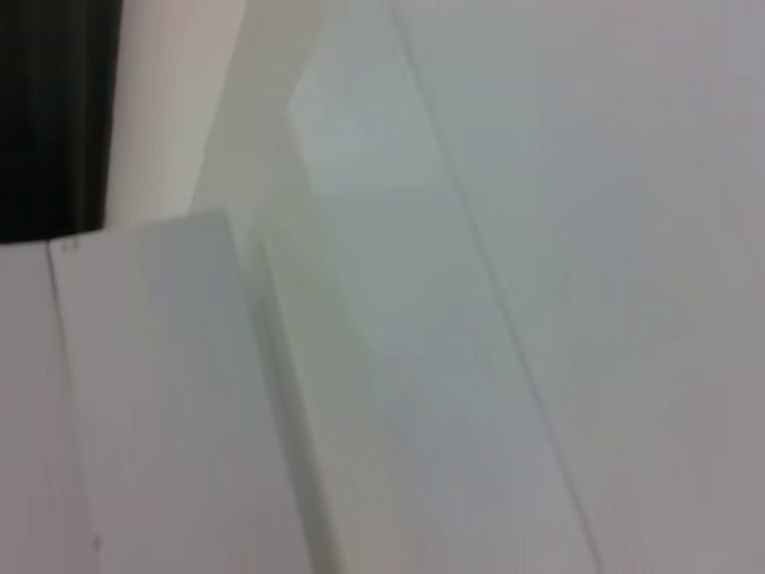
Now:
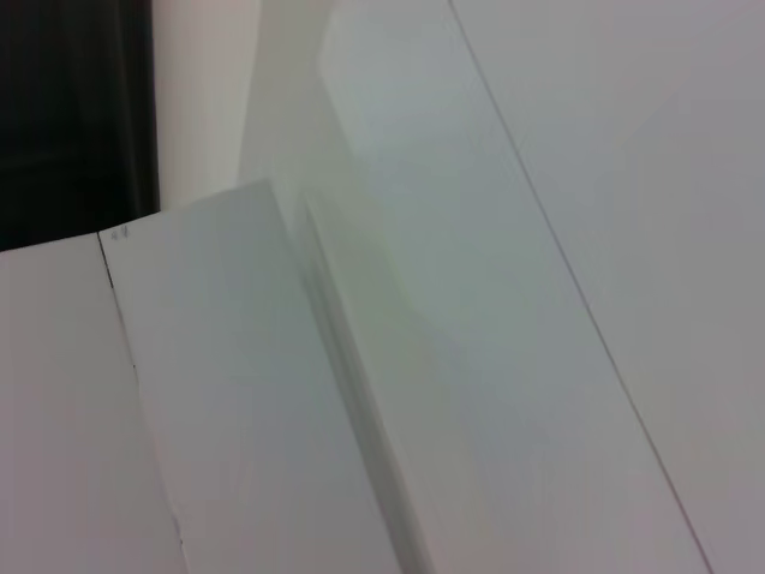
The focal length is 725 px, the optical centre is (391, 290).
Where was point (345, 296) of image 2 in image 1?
[291, 326]
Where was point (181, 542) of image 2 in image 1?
[101, 559]
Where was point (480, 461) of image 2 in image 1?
[409, 495]
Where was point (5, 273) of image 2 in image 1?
out of view
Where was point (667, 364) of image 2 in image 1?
[586, 411]
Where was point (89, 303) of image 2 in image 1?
[31, 311]
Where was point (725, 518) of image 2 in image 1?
[627, 554]
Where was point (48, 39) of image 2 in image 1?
[9, 43]
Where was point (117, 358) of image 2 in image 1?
[53, 369]
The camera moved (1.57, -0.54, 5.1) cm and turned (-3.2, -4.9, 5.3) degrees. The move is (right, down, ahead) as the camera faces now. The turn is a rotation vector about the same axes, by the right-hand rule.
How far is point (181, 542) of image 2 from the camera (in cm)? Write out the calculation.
Match in image 1: (101, 559)
Lens distortion: small
Corrected for the turn = (101, 559) rotated by (3.2, 4.9, -5.3) degrees = (198, 529)
Parallax in x = 198 - 181 = 17 px
Pixels from centre = 198 - 391 = -193 px
Depth = (focal length * move right - pixels from centre * move ahead) / parallax = (725 * 1.57 - (-193) * 5.1) / 17 = (1138.25 - (-984.3)) / 17 = 2122.55 / 17 = 124.9 cm
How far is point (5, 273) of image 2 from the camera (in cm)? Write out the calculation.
Match in image 1: out of view, so can't triangulate
Estimated depth ~ 139.0 cm
